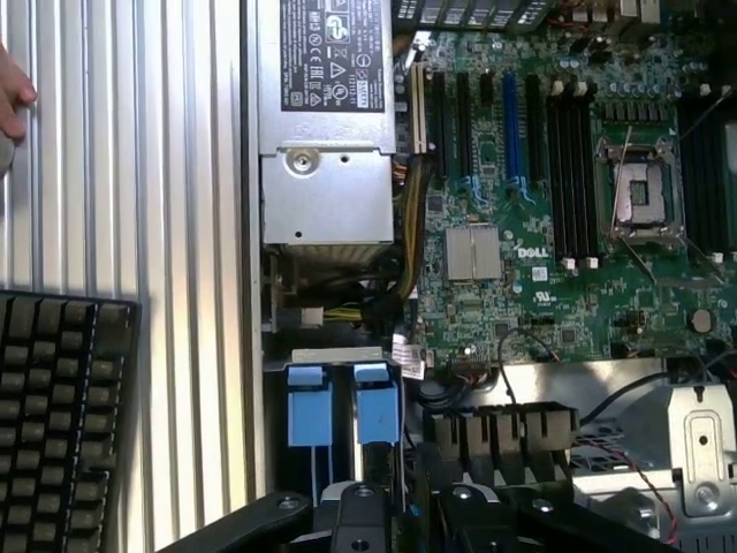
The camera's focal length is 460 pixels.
The distance between the lens and pixel [637, 243] is 376 millimeters.
The camera sees pixel [547, 388] at a depth of 383 millimeters.
From the camera's viewpoint, the closer of pixel [324, 97] and pixel [679, 379] is pixel [324, 97].
